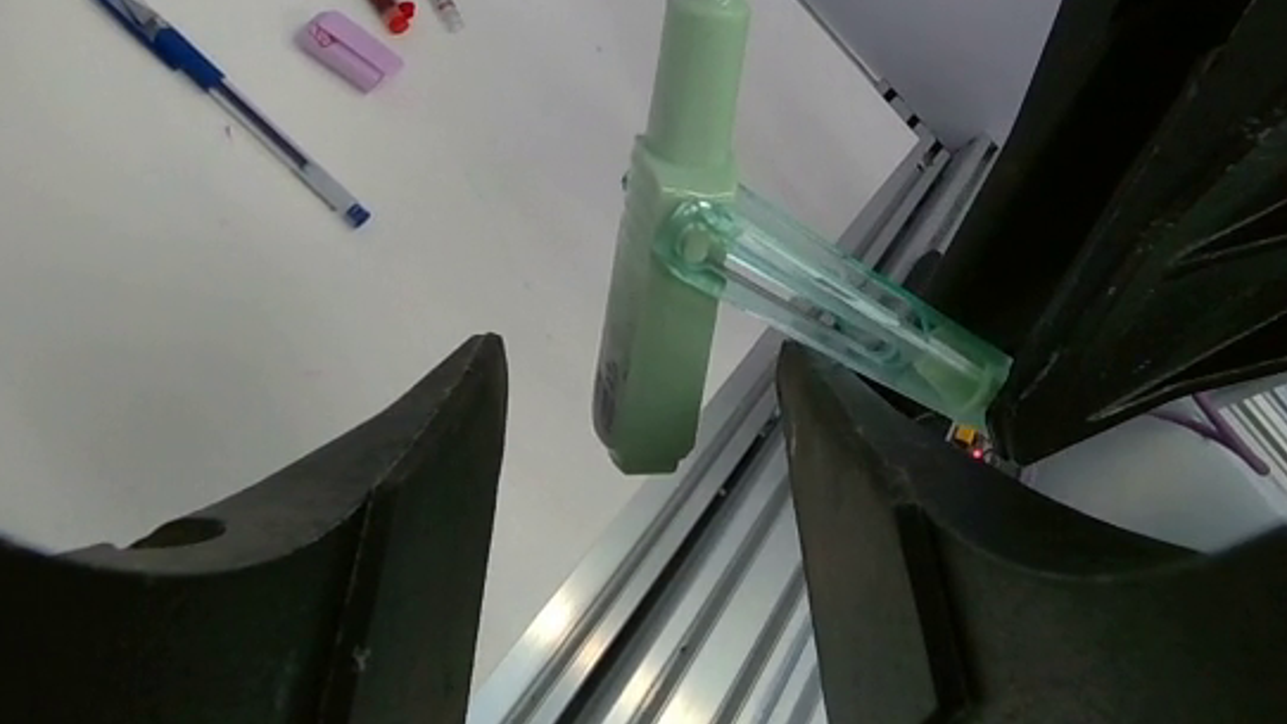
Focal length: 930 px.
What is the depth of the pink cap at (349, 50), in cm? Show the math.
Real size: about 4.2 cm
Edges: (310, 24), (389, 77)
Size in the image = sqrt((389 - 310)^2 + (77 - 24)^2) = 95 px
Distance = focal length * real size / size in the image = 930 * 4.2 / 95 = 41.1 cm
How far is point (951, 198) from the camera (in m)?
0.723
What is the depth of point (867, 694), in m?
0.087
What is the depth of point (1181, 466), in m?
0.721
